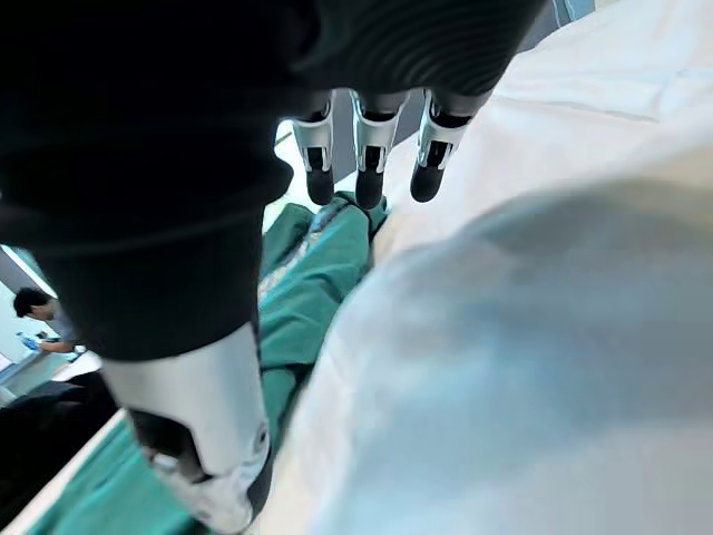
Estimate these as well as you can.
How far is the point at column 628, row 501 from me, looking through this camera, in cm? 10.7 centimetres
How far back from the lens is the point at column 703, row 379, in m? 0.116 metres
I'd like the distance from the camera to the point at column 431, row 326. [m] 0.194 metres
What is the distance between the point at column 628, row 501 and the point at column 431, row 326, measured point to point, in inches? 4.2 inches
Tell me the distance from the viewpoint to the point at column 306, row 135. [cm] 16.0 centimetres
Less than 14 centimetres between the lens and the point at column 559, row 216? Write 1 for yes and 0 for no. 0
